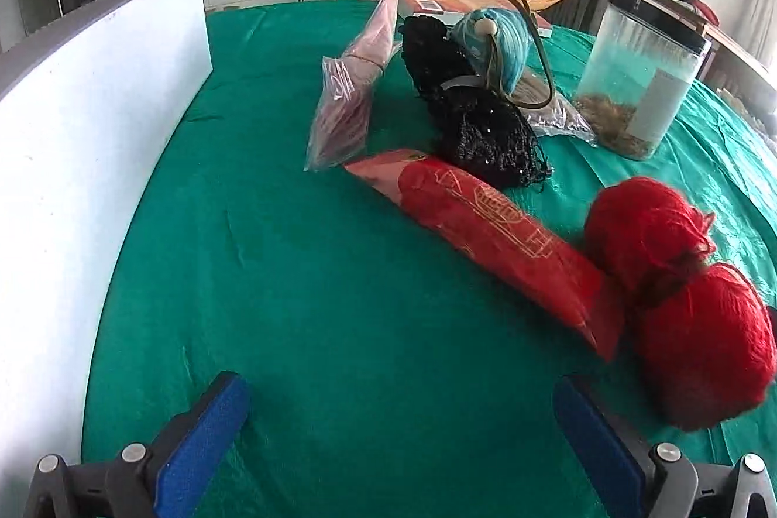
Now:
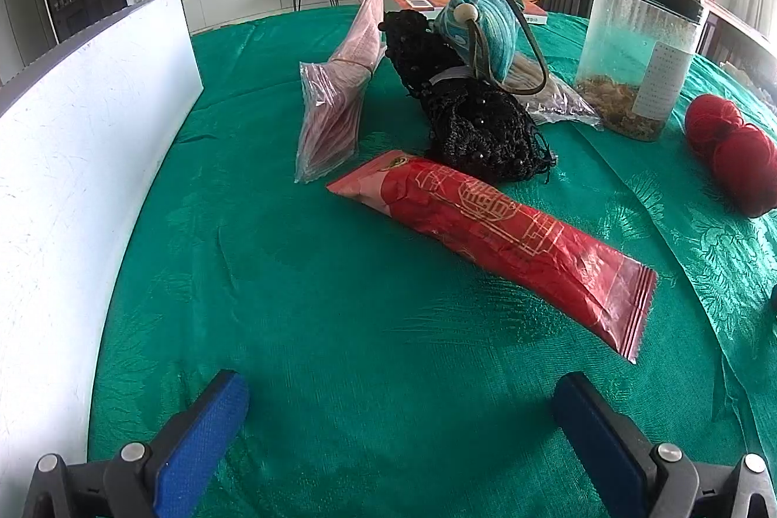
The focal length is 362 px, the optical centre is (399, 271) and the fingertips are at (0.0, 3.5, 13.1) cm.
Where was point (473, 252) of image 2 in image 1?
[474, 249]
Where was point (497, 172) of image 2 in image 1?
[499, 178]
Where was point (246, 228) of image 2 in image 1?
[253, 211]
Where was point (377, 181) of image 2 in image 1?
[395, 172]
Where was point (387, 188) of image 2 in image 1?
[404, 179]
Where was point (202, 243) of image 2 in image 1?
[209, 223]
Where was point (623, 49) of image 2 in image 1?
[625, 71]
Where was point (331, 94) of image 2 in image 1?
[349, 90]
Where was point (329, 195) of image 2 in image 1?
[338, 185]
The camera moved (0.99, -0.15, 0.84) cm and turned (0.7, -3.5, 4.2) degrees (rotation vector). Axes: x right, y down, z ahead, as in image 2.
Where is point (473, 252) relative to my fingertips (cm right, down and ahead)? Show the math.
In image 1: (474, 249)
Lens distortion: small
Corrected for the turn = (474, 249) rotated by (-0.7, 3.5, -4.2) degrees = (496, 247)
Shift in x = 496 − 473 = 23 px
Pixels from centre = 496 − 399 = 97 px
Depth = (focal length × move right − pixels from centre × move ahead) ÷ shift = (362 × 0.99 − 97 × 0.84) ÷ 23 = (358.38 − 81.48) ÷ 23 = 276.9 ÷ 23 = 12.0 cm
Right of the camera = (x − centre x) × depth ÷ focal length = (473 − 399) × 12.0 ÷ 362 = 2.5 cm
Down from the camera = (y − centre y) × depth ÷ focal length = (252 − 271) × 12.0 ÷ 362 = -0.6 cm
Offset = (right, down, depth) − fingertips = (2.5, -0.6, 12.0) − (0.0, 3.5, 13.1) = (2.5, -4.1, -1.1) cm
If I closed now, would that point be between the fingertips? no
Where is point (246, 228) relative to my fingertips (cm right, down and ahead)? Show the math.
In image 1: (253, 211)
Lens distortion: small
Corrected for the turn = (253, 211) rotated by (-0.7, 3.5, -4.2) degrees = (275, 227)
Shift in x = 275 − 246 = 29 px
Pixels from centre = 275 − 399 = -124 px
Depth = (focal length × move right − pixels from centre × move ahead) ÷ shift = (362 × 0.99 − (-124) × 0.84) ÷ 29 = (358.38 − (-104.16)) ÷ 29 = 462.54 ÷ 29 = 15.9 cm
Right of the camera ≈ -7.2 cm
Down from the camera ≈ -2.0 cm
Offset = (right, down, depth) − fingertips = (-7.2, -2.0, 15.9) − (0.0, 3.5, 13.1) = (-7.2, -5.5, 2.8) cm
If I closed now, would that point be between the fingertips? no
